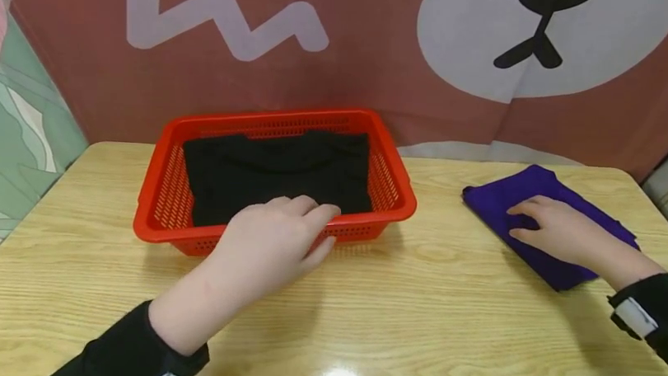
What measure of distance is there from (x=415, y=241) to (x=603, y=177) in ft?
1.251

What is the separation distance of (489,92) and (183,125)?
0.481m

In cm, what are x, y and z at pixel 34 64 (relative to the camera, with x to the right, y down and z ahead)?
(-44.8, -20.3, 55.8)

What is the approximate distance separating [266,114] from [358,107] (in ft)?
0.502

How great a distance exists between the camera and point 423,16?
51.0 centimetres

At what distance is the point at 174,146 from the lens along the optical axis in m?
0.597

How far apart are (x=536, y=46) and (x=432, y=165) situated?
27.9cm

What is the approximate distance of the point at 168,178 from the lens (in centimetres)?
55.8

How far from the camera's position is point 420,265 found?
1.844 feet

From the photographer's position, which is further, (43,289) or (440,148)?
(440,148)

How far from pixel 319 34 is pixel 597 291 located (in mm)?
531

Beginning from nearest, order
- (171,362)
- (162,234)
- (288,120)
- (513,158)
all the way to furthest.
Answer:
(171,362), (162,234), (288,120), (513,158)

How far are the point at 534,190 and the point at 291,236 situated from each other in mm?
483

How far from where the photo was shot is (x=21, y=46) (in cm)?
52.8

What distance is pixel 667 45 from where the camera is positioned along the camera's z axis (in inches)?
19.69

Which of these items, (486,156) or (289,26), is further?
(486,156)

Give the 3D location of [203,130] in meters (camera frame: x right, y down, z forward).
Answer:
(-0.210, -0.103, 0.618)

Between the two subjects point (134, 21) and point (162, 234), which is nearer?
point (162, 234)

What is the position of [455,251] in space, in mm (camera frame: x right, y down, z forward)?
(176, 100, 581)

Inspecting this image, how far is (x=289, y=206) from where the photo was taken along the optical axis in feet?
1.204

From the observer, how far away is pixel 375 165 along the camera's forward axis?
2.014ft

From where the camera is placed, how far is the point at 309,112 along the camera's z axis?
630 millimetres

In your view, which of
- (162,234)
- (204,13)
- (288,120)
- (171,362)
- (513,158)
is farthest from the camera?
(513,158)
